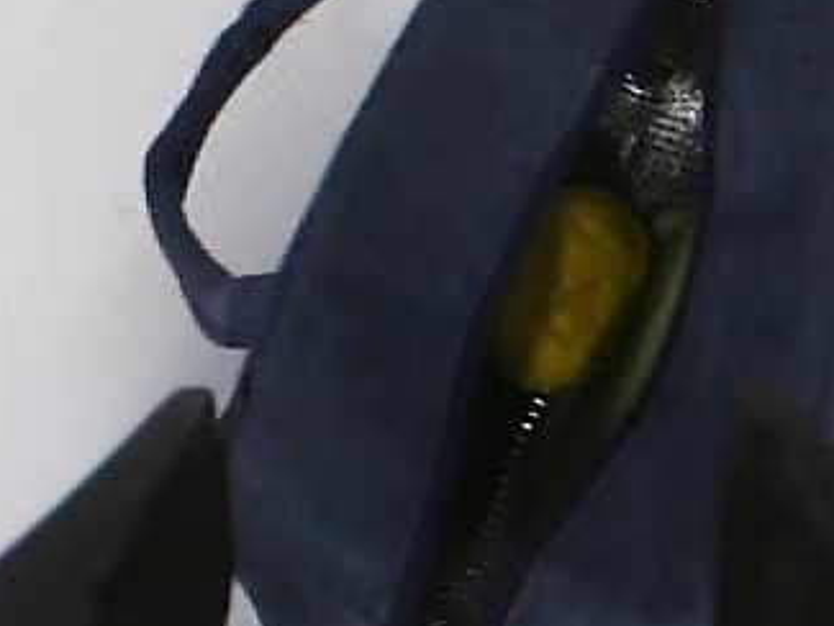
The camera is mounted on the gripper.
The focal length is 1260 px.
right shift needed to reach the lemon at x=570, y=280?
Yes.
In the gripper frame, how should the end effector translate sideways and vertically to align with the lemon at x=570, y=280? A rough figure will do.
The alignment correction needed for the lemon at x=570, y=280 in the gripper frame is 4cm to the right and 10cm down.
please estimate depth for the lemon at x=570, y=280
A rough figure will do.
The range from the camera to the lemon at x=570, y=280 is 38cm.
